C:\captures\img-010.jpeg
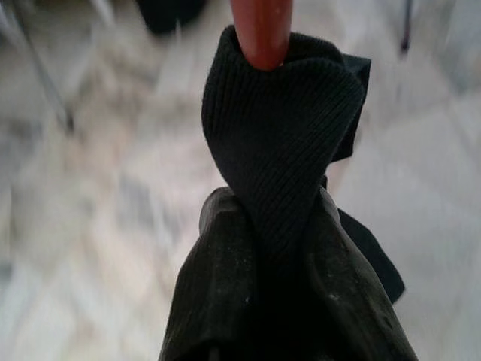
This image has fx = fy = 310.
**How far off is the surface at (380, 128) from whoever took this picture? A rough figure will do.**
roughly 82 centimetres

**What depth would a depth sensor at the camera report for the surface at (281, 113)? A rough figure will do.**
roughly 7 centimetres

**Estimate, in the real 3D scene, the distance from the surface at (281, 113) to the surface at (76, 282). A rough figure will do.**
roughly 90 centimetres

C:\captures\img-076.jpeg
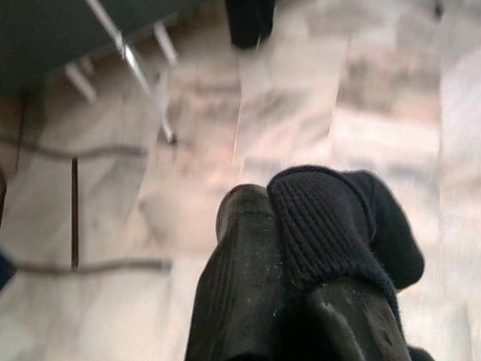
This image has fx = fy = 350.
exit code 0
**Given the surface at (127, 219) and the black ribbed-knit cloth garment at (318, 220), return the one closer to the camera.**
the black ribbed-knit cloth garment at (318, 220)

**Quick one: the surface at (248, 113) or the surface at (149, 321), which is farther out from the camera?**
the surface at (248, 113)

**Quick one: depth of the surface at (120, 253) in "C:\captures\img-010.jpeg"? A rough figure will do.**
roughly 79 centimetres

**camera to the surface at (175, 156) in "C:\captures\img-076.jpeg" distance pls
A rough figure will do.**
roughly 116 centimetres

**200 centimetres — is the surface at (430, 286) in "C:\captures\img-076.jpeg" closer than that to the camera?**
yes

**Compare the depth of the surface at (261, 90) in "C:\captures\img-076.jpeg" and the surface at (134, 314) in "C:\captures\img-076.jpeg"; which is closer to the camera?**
the surface at (134, 314) in "C:\captures\img-076.jpeg"

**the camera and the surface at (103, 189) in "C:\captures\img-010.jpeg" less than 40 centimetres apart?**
no

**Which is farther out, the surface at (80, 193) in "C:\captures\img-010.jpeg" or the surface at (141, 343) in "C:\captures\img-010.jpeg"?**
the surface at (80, 193) in "C:\captures\img-010.jpeg"

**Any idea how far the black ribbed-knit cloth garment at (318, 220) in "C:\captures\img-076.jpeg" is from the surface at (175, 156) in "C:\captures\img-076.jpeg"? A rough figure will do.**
roughly 112 centimetres

